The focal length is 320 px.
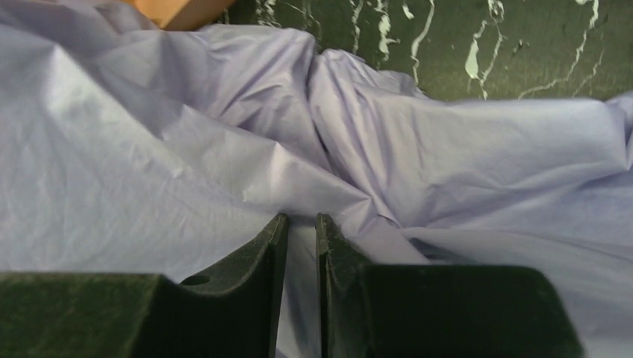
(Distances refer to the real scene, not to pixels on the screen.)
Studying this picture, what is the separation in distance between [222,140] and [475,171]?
0.12 m

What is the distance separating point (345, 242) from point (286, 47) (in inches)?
5.50

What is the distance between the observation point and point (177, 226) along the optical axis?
5.91 inches

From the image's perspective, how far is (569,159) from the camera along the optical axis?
13.2 cm

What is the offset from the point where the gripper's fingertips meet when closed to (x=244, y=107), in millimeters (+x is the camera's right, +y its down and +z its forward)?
(-34, -61, 37)

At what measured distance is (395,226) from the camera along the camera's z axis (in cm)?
15.0

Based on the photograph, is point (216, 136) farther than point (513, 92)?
No

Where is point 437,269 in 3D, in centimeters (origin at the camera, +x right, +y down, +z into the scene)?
(1.3, 0.9, 3.4)

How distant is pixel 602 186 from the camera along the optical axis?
13.9 centimetres

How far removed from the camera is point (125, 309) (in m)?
0.03

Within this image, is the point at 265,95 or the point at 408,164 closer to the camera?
the point at 408,164

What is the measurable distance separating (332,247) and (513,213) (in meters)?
0.10

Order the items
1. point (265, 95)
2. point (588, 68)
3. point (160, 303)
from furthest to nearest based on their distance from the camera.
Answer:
1. point (588, 68)
2. point (265, 95)
3. point (160, 303)

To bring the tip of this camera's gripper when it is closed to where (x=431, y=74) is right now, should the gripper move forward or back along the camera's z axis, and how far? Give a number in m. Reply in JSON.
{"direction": "forward", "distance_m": 0.102}

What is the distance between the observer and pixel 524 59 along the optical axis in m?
0.22

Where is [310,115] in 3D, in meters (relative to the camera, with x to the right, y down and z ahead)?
(-0.003, -0.038, 0.182)

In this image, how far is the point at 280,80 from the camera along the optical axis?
0.19 metres

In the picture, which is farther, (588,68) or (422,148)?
(588,68)

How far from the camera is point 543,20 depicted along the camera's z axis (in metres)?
0.22

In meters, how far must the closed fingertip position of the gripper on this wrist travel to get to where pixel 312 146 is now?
0.05

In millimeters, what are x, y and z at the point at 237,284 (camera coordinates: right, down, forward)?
(-17, 21, 68)

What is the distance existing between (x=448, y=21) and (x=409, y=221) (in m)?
0.17

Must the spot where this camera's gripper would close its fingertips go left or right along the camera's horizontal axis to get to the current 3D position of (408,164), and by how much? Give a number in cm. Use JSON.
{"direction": "right", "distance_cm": 5.1}

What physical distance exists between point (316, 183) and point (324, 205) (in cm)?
1.1

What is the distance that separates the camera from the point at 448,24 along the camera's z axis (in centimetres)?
24.1

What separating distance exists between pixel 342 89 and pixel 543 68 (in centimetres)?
14.8

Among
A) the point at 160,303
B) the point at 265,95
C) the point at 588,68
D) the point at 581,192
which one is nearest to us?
the point at 160,303
